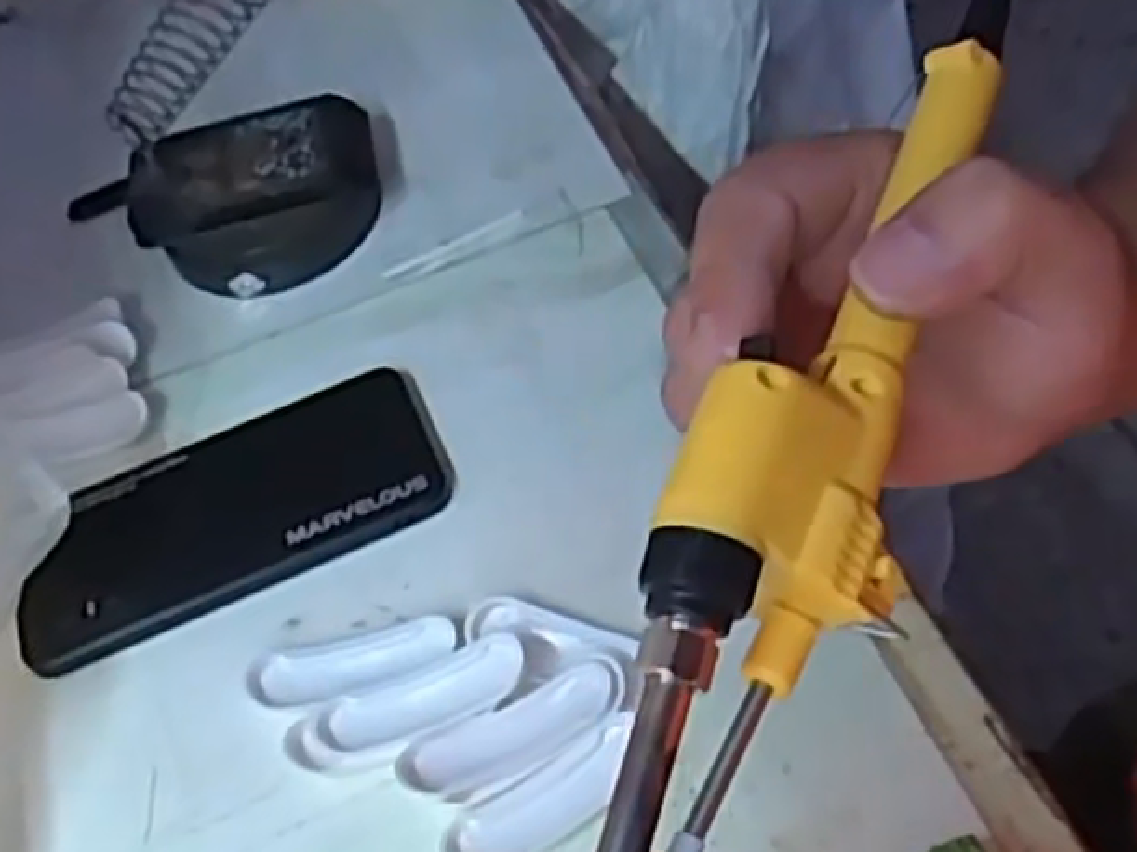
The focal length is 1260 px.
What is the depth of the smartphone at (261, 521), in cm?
47.1
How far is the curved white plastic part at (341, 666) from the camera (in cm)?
42.7
